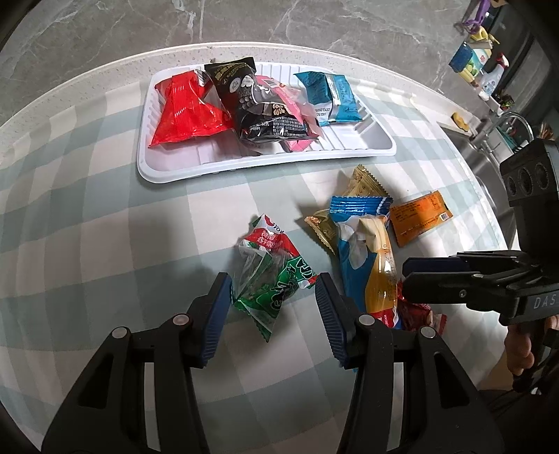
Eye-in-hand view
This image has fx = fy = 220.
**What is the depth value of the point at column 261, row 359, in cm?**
About 12.8 centimetres.

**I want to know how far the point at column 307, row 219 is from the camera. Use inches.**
About 6.8 inches.

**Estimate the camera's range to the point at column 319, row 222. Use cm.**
About 17.2 centimetres.

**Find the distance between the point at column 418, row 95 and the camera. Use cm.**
About 39.8 centimetres.

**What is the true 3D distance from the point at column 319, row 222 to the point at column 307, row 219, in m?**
About 0.010 metres.

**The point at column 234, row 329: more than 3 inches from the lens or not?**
Yes.

